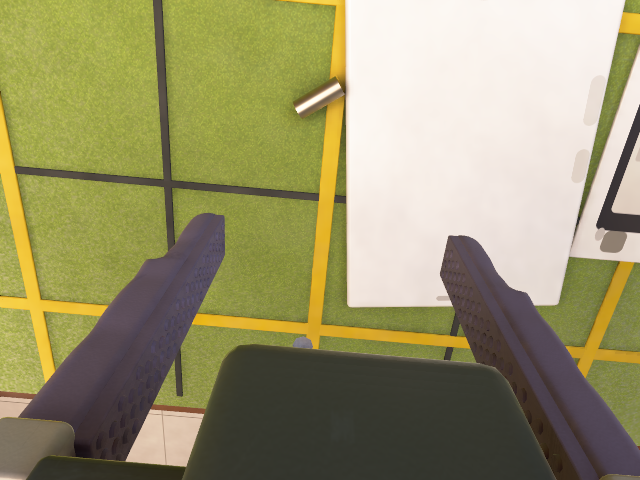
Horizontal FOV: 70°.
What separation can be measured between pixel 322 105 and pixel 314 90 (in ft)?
0.048

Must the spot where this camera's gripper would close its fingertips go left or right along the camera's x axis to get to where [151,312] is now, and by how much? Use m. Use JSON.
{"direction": "left", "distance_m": 0.045}

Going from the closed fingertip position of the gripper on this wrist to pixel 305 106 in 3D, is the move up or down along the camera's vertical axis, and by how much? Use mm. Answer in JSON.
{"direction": "up", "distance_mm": 121}

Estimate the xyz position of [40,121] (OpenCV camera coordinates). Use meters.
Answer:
(-0.267, -0.113, 0.436)

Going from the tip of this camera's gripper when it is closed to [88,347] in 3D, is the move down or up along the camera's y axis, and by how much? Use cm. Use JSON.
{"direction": "down", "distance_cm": 2.0}

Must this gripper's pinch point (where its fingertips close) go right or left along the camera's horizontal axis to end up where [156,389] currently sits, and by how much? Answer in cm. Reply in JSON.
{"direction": "left", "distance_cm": 4.3}

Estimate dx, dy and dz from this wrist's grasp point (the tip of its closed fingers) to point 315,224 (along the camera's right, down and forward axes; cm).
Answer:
(-1.0, -1.8, 30.4)

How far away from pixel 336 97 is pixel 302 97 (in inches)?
1.20

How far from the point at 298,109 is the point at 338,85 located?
41 millimetres

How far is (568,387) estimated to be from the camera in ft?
0.310

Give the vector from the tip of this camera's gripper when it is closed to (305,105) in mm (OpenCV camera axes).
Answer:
(-18, -122, 237)

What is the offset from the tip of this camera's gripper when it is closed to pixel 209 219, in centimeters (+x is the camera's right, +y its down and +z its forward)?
(-4.4, -0.9, -1.1)

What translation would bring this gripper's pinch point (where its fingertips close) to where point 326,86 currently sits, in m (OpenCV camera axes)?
(0.000, -0.137, 0.232)

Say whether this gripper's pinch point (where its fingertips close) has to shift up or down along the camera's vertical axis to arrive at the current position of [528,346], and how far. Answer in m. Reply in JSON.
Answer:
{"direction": "down", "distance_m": 0.023}

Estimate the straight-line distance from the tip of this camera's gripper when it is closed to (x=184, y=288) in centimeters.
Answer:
6.4

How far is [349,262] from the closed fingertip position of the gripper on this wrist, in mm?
312

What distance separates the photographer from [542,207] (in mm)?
447

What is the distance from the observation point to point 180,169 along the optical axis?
1.483ft

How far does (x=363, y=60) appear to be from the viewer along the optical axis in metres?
0.396

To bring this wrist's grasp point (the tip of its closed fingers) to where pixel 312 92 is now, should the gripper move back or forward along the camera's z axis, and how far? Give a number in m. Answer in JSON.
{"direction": "forward", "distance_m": 0.236}
